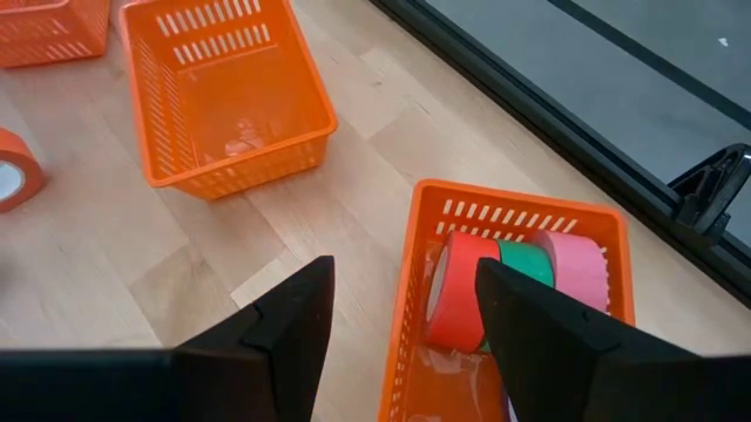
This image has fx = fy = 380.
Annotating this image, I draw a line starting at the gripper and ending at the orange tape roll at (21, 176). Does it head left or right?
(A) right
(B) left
B
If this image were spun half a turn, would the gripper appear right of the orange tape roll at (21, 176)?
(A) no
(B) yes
A
